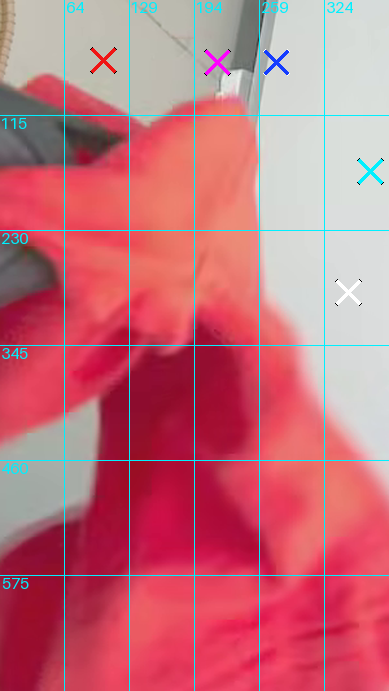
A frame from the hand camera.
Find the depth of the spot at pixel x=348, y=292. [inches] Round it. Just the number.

27

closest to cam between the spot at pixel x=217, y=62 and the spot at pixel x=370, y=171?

spot at pixel x=370, y=171

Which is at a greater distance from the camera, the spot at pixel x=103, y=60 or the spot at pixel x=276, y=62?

spot at pixel x=276, y=62

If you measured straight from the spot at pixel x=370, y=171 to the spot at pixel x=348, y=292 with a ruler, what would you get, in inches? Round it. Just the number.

6

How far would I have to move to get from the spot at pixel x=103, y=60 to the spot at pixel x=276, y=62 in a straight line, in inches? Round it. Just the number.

10

